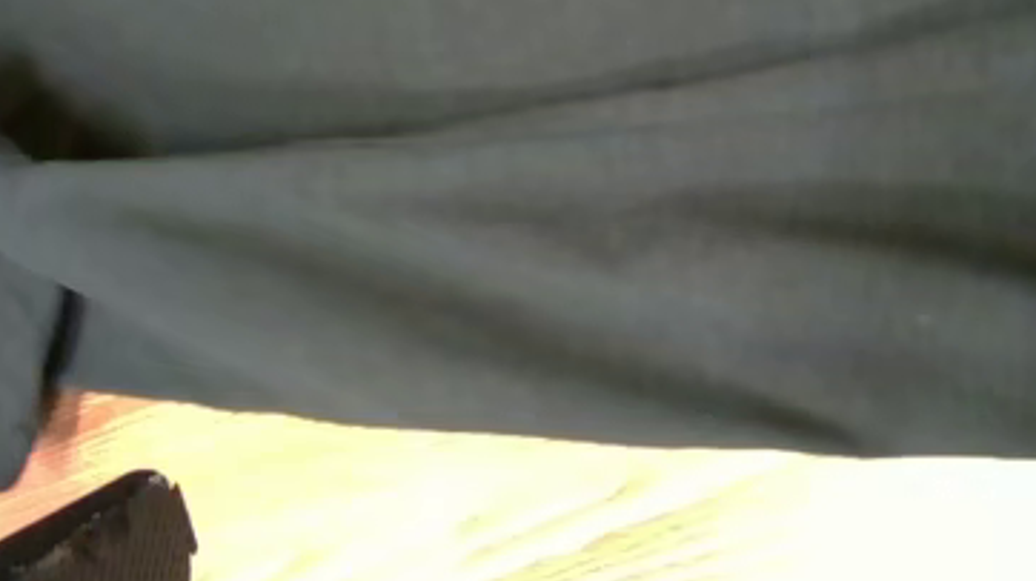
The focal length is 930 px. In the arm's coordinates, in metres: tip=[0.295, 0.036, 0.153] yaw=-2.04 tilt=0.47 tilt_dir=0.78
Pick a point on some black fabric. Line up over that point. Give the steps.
Black fabric: at (656, 58)
Spot straight below the gripper: (902, 165)
Offset right in the image: about -0.069 m
Offset up in the image: about 0.021 m
Image right, in the arm's axes = (cos(yaw), sin(yaw)) = (cos(-2.04), sin(-2.04)) = (-0.452, -0.892)
Image up, in the arm's axes = (-sin(yaw), cos(yaw)) = (0.892, -0.452)
Move = offset right * image right + offset up * image up = -0.069 * (-0.452, -0.892) + 0.021 * (0.892, -0.452) = (0.050, 0.052) m
Goal = tip + move = (0.295, 0.036) + (0.050, 0.052) = (0.345, 0.088) m
Length of the move = sqrt(0.050^2 + 0.052^2) = 0.072 m
Lined up before moving (within 0.02 m)? 0.072 >= 0.02, so no
